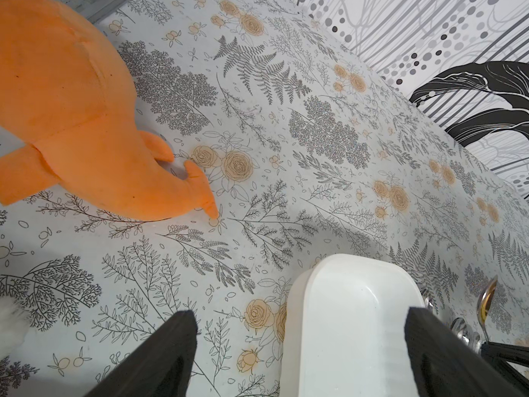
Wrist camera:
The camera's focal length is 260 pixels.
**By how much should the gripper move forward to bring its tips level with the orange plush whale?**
130 mm

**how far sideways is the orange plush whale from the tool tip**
185 mm to the left

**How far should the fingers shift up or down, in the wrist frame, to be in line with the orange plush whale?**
68 mm up

